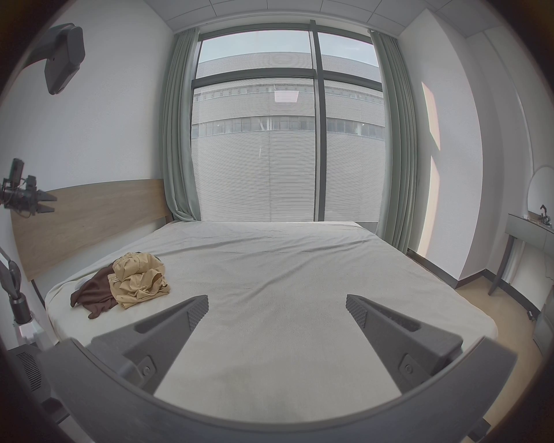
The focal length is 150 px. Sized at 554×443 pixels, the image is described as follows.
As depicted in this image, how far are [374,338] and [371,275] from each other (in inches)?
25.77

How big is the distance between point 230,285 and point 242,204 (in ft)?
3.771

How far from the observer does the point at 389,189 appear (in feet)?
4.223

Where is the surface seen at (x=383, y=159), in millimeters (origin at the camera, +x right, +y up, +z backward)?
(1158, 678, -1329)

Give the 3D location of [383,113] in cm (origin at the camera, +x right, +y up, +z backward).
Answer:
(119.9, 121.3, -121.8)

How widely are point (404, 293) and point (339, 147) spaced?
1.371 meters

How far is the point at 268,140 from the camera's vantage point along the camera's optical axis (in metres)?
1.439

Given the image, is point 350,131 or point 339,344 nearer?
point 339,344

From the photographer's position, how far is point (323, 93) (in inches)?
46.16

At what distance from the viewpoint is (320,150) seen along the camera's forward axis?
1.335 m

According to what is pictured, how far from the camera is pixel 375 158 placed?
1.336 metres

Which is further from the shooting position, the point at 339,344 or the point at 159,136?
the point at 159,136

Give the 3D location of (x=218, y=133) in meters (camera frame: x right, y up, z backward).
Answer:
(-0.630, 0.952, -1.406)

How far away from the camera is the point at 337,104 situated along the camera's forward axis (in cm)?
123.6

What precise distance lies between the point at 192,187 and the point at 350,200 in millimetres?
1647

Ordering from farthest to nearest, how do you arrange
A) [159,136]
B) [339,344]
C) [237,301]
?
[159,136], [237,301], [339,344]

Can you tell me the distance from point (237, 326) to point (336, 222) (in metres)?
1.320

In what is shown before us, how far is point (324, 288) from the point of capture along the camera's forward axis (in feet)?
1.716

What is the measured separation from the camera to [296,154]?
1.474 meters

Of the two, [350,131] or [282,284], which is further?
[350,131]

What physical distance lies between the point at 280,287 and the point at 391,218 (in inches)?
58.18

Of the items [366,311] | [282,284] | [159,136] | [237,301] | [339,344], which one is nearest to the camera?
[366,311]

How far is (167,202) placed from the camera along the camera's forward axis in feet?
4.353
